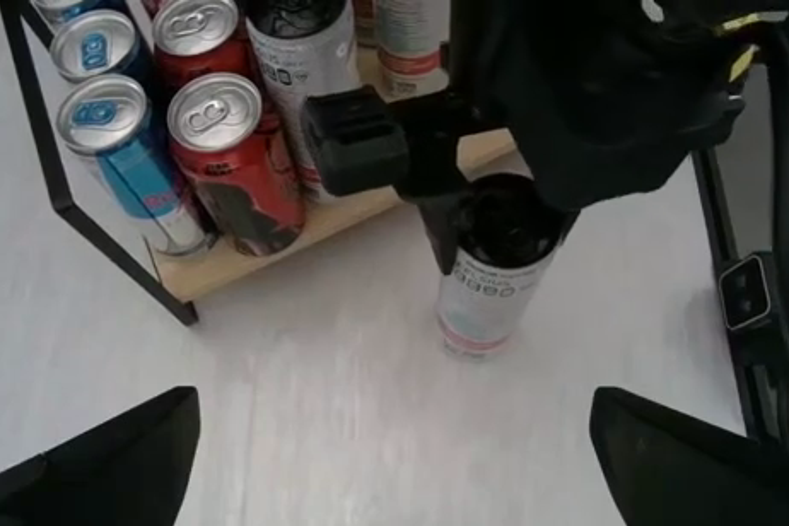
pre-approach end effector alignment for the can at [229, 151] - left: 7.1 centimeters and up: 3.5 centimeters
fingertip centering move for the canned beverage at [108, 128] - left: 13.6 centimeters and up: 4.7 centimeters
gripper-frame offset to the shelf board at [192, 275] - left: 12.0 centimeters, down: 5.8 centimeters and forward: 29.3 centimeters
